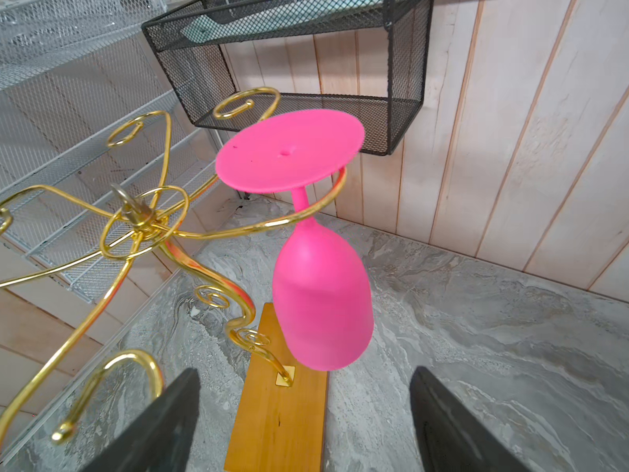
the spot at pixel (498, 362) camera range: 36 cm
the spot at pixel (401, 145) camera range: 42 cm
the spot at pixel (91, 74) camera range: 40 cm
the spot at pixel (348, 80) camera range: 40 cm
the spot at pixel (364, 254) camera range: 51 cm
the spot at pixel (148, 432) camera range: 6 cm
